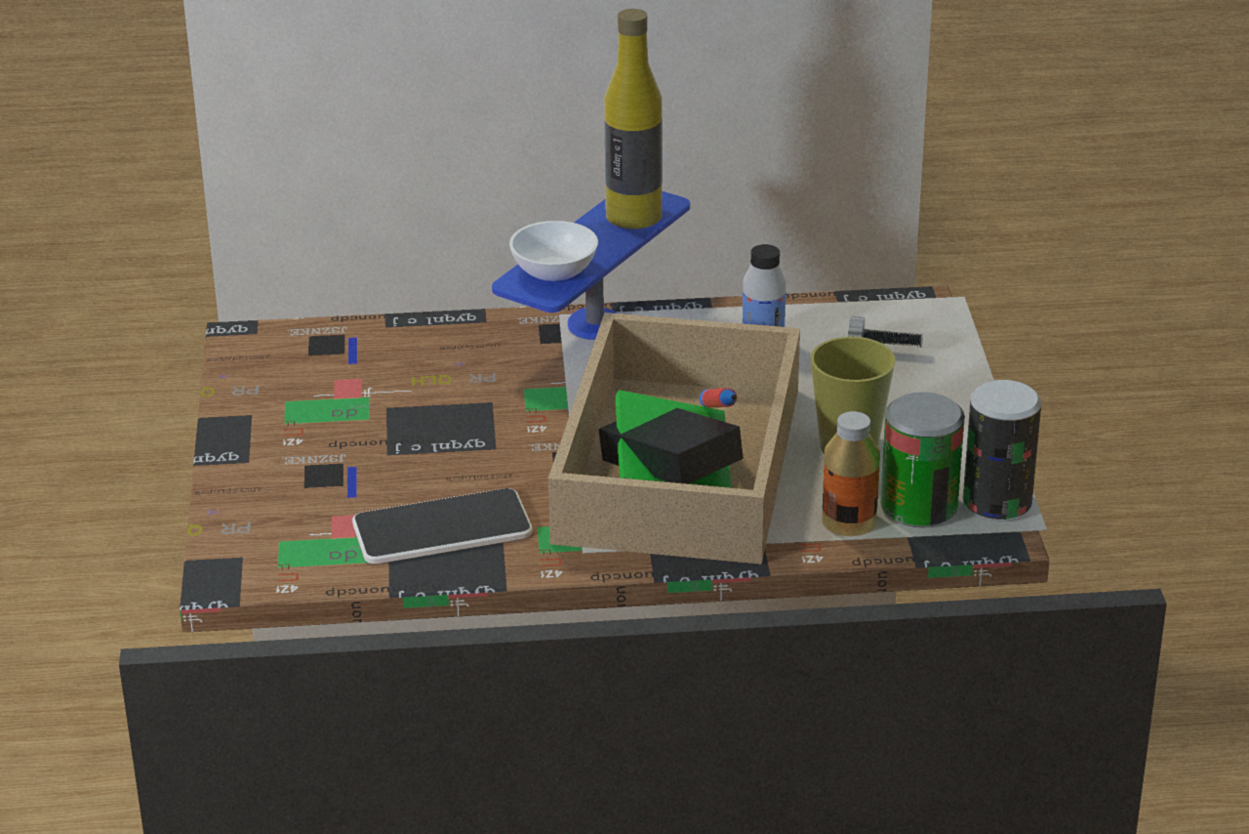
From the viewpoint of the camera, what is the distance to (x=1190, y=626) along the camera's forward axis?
11.121ft

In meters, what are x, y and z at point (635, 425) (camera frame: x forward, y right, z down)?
(2.515, 0.011, 0.008)

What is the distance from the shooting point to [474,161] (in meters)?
2.975

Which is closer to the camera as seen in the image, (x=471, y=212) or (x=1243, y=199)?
(x=471, y=212)

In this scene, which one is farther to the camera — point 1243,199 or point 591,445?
point 1243,199

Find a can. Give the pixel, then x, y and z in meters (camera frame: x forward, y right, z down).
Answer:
(922, 459), at (2.428, 0.276, 0.039)

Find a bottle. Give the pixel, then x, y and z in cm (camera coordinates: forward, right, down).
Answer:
(633, 131), at (268.9, 1.0, -29.3)

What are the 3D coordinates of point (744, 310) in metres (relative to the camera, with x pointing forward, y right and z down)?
(2.718, 0.124, -0.111)

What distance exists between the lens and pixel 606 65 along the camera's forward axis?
2924 millimetres

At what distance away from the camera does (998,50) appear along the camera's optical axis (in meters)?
4.833

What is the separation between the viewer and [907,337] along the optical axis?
2718 mm

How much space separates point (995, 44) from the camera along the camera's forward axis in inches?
191.11

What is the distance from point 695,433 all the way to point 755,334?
0.638ft

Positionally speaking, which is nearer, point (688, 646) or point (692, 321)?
point (688, 646)

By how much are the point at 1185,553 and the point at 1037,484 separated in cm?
24.1

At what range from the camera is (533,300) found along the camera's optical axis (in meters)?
2.631

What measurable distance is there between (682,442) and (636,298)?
25.72 inches

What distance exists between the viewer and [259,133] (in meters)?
2.933

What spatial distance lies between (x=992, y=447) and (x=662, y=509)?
31.4 cm
